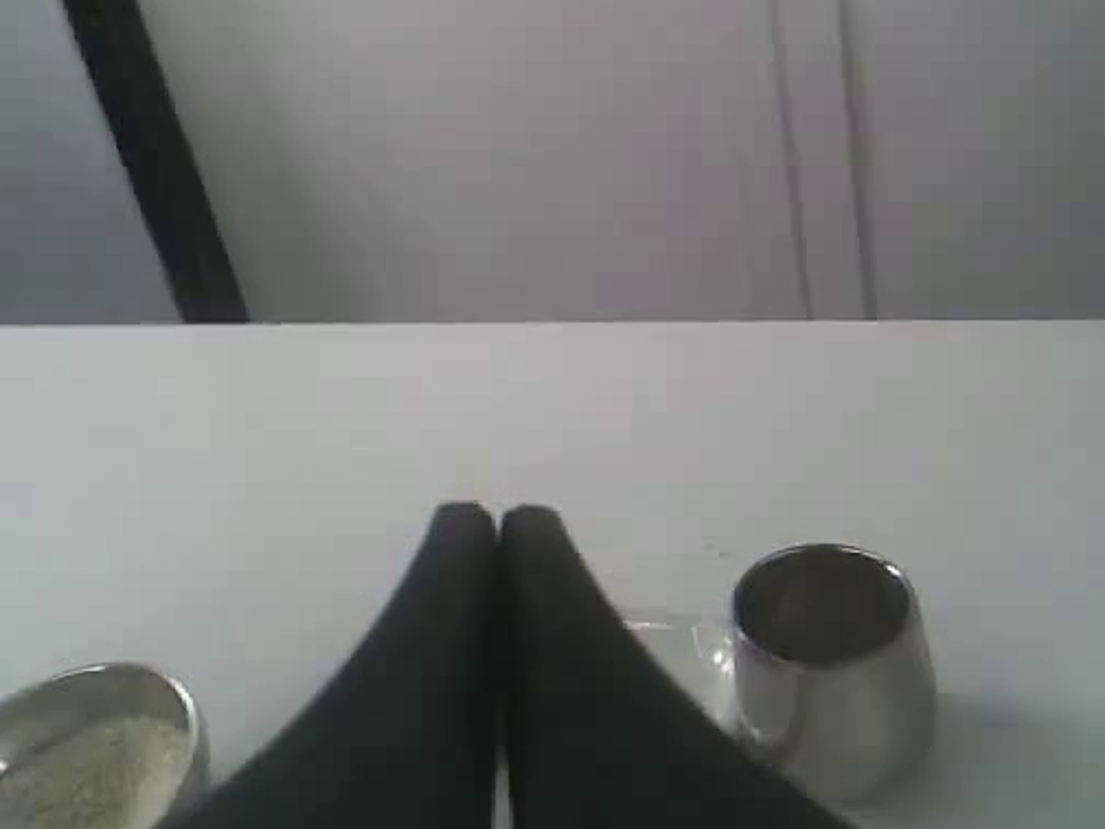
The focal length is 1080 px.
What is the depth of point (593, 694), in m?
0.075
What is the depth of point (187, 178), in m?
1.364
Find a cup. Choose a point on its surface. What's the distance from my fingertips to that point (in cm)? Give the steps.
Where the fingertips would meet: pixel (483, 580), depth ≈ 12.0 cm
Cup: pixel (832, 667), depth ≈ 40.0 cm
Forward = object depth - fingertip depth = 40.0 - 12.0 = 28.0 cm
Right of the fingertips ≈ 12.7 cm
Down from the fingertips ≈ 10.6 cm
Straight-line distance = sqrt(forward^2 + right^2 + down^2) = sqrt(28.0^2 + 12.7^2 + 10.6^2) = 32.5 cm
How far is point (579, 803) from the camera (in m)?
0.062
